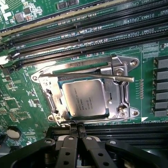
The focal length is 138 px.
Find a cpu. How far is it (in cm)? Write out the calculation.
Position in the image: (85, 98)
Edges: (65, 101), (107, 96)
Size in pixels = √((107 - 65)² + (101 - 96)²) = 42 px
Physical size ≈ 4.2 cm
Depth = focal length · physical size / size in pixels = 138 · 4.2 / 42 = 13.8 cm
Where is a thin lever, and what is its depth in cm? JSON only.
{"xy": [86, 75], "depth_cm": 12.6}
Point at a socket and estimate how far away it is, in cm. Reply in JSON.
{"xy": [121, 89], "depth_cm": 12.7}
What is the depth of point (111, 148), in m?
0.09
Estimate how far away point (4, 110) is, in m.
0.18
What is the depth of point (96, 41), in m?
0.11
